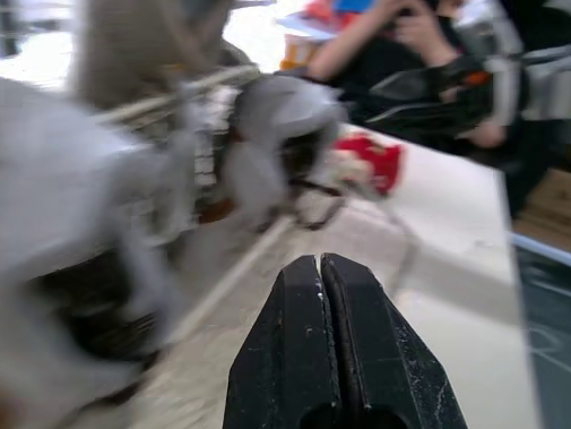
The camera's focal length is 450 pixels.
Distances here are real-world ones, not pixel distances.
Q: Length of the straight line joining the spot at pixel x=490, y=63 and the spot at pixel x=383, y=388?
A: 0.387m
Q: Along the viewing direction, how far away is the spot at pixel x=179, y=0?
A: 0.210m
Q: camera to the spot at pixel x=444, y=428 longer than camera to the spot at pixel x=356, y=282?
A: no
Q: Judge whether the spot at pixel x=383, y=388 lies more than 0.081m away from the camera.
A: no
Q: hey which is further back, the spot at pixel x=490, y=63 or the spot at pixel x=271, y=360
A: the spot at pixel x=490, y=63
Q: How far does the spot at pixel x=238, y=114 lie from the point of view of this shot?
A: 0.246m
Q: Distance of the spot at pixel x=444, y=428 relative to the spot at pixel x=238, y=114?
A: 0.211m
